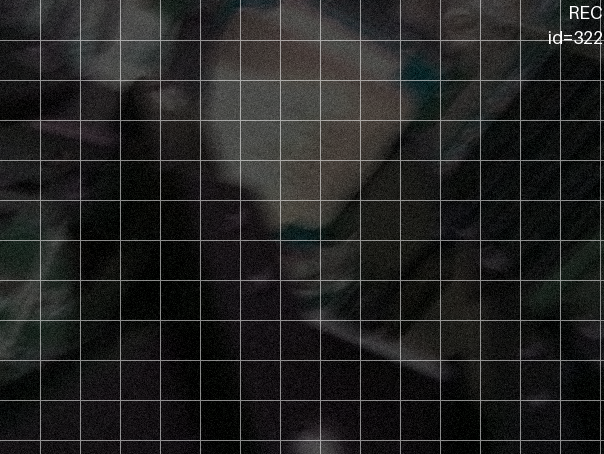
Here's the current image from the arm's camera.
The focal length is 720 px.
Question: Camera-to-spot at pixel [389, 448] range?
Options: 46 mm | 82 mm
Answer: 82 mm

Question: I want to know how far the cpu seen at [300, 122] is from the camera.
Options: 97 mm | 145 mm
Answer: 145 mm

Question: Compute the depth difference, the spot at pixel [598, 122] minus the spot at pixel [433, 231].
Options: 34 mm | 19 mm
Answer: 34 mm

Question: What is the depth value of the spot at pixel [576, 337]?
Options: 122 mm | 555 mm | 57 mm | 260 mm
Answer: 122 mm

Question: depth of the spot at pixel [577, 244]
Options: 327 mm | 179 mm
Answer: 179 mm

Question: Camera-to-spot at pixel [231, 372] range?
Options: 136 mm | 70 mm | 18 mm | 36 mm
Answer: 70 mm

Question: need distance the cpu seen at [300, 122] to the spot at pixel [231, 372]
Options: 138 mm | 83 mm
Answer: 83 mm

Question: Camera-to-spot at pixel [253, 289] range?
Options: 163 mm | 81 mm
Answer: 81 mm

